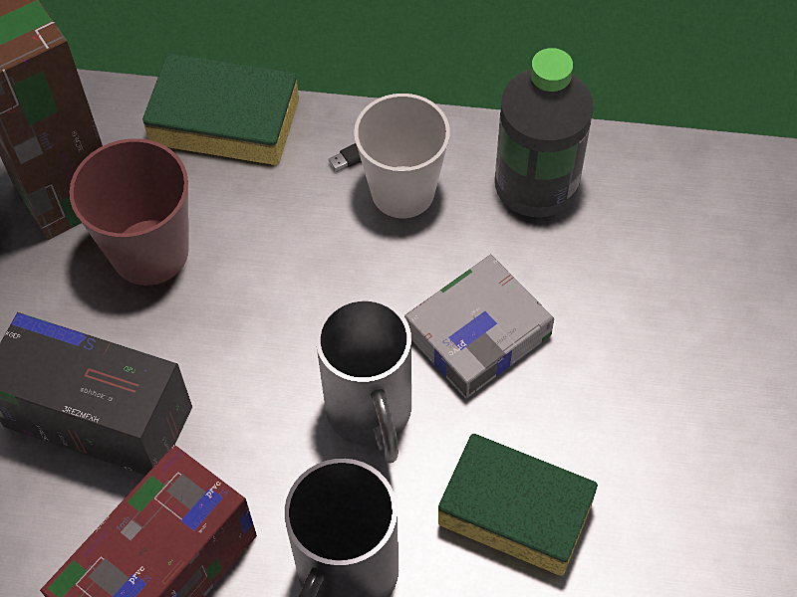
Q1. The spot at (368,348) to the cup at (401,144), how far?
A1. Straight line: 19.2 cm.

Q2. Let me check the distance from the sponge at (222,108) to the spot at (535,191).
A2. That's roughly 26.8 cm.

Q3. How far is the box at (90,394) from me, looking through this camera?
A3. I'd estimate 96.2 cm.

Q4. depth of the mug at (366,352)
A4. 102.7 cm.

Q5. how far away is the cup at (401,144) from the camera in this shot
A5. 112.0 cm or so.

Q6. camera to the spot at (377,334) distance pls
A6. The depth is 100.0 cm.

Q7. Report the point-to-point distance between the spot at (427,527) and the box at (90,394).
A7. It's about 25.8 cm.

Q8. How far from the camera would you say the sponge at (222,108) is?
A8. Its depth is about 113.4 cm.

